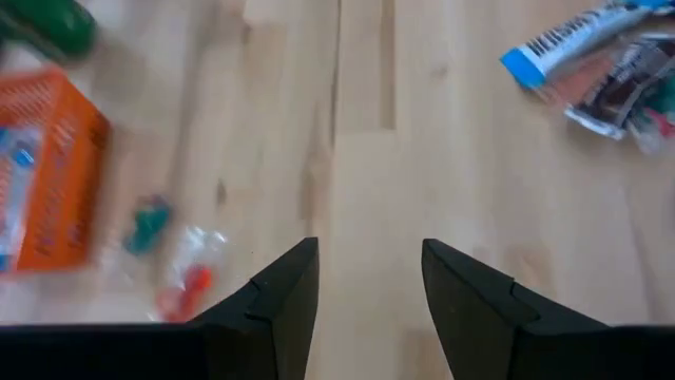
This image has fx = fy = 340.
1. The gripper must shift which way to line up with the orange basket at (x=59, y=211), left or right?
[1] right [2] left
[2] left
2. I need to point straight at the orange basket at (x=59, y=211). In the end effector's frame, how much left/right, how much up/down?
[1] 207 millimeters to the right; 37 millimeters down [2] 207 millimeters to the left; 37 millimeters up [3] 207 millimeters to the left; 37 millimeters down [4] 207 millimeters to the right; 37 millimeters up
[3] 207 millimeters to the left; 37 millimeters down
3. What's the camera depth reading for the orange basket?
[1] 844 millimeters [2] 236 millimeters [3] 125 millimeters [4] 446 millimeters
[2] 236 millimeters
